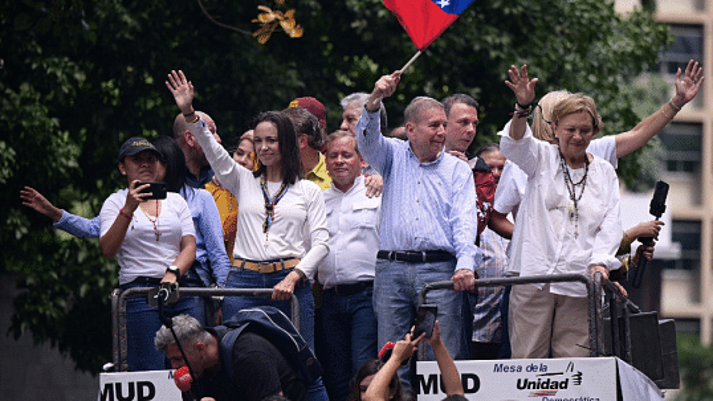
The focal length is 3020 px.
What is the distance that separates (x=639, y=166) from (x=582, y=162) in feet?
87.7

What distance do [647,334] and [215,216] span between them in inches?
122

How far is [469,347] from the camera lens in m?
17.3

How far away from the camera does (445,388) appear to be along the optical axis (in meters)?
15.6

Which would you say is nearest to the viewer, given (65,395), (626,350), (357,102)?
(626,350)

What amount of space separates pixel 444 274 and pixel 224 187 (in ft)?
5.90

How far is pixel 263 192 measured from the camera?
58.2 feet

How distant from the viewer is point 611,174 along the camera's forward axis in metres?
16.5

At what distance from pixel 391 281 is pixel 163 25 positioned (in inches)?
796

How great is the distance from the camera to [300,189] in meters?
17.8

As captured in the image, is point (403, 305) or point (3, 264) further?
point (3, 264)

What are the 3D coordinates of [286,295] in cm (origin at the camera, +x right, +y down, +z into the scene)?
(-39, 53, 1683)

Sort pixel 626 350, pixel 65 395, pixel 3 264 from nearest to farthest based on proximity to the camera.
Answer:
pixel 626 350 < pixel 3 264 < pixel 65 395

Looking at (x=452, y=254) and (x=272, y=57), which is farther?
(x=272, y=57)

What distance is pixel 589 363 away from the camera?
1550 cm

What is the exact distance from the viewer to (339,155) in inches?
722

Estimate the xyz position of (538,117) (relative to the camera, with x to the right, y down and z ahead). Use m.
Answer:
(1.04, -0.48, 17.18)

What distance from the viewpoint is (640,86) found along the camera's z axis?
2682 inches

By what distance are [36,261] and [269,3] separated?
403 cm

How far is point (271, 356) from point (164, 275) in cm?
248

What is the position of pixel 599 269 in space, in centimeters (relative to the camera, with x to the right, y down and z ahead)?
(127, 36, 1568)

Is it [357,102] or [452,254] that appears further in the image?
[357,102]

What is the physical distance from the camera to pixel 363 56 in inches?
1572
